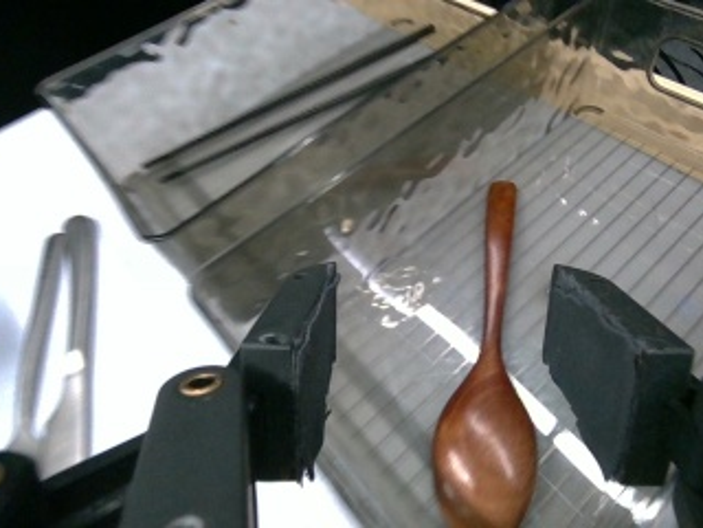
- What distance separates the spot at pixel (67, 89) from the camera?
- 28.1 cm
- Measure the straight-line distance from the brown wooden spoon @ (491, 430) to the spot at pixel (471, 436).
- 0.8 cm
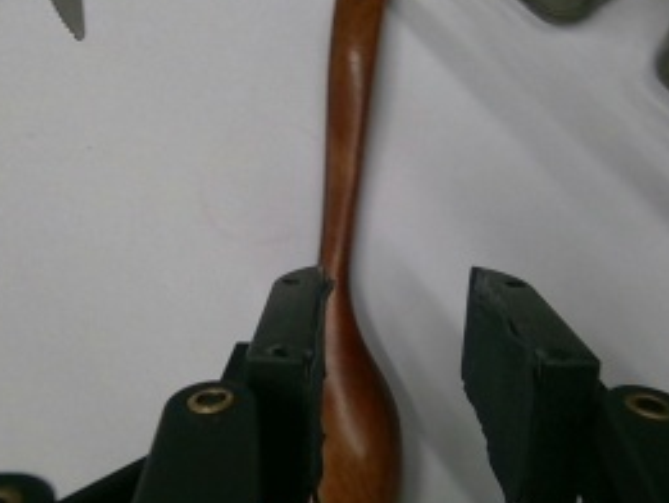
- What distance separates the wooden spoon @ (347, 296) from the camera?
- 14.7 cm
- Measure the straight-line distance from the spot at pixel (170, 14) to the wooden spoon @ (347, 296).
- 11.7 cm
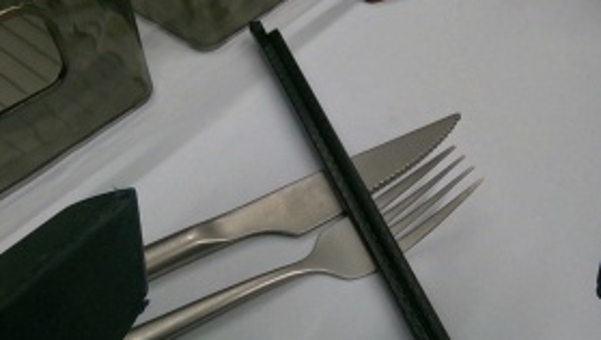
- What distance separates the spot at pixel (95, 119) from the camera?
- 19.6 cm
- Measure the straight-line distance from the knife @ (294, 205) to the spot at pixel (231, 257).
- 3.1 cm
